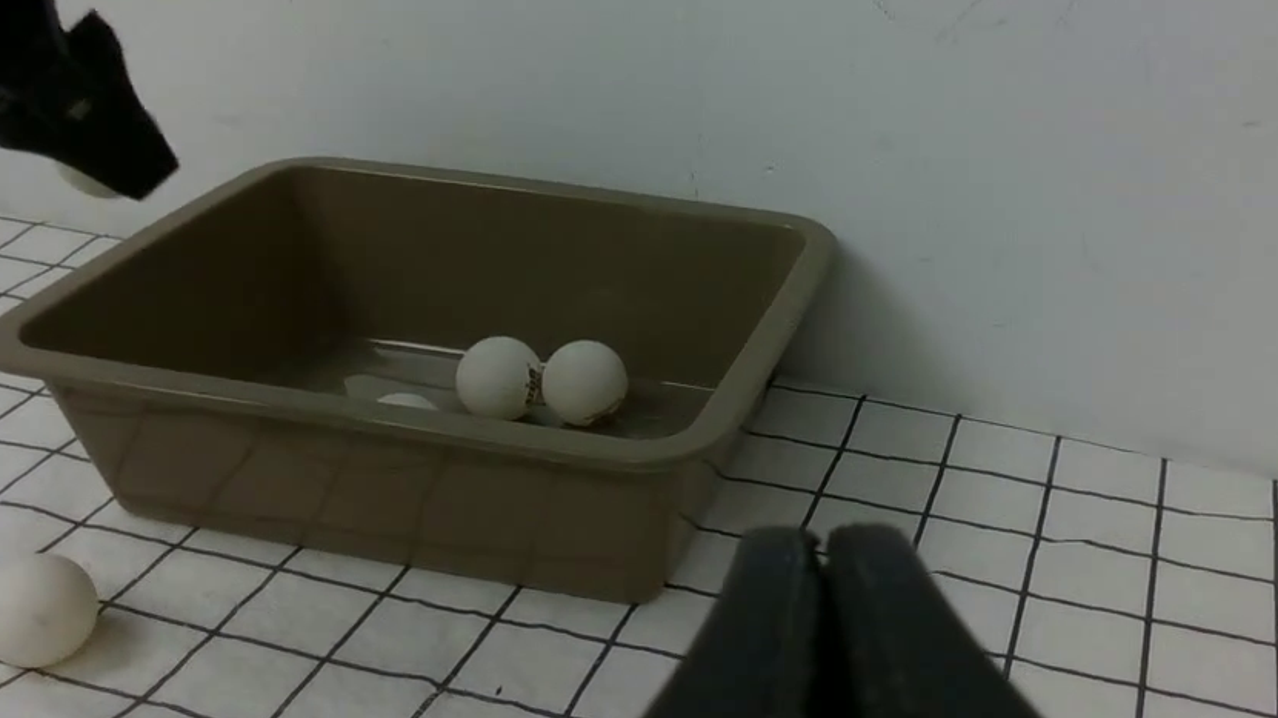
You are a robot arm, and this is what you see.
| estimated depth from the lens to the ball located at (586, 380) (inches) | 25 |
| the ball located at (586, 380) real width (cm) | 4 |
